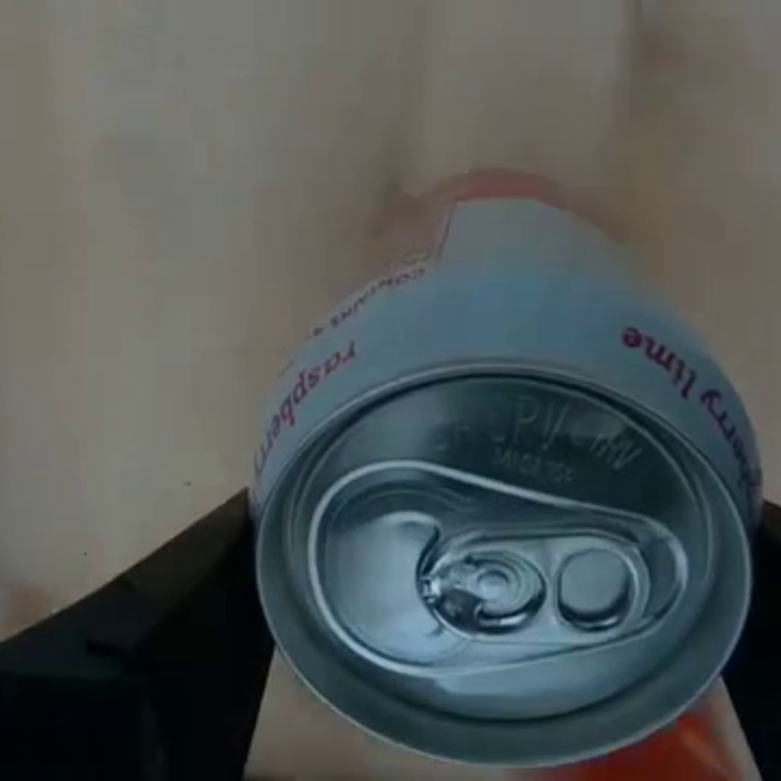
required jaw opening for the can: 0.064 m
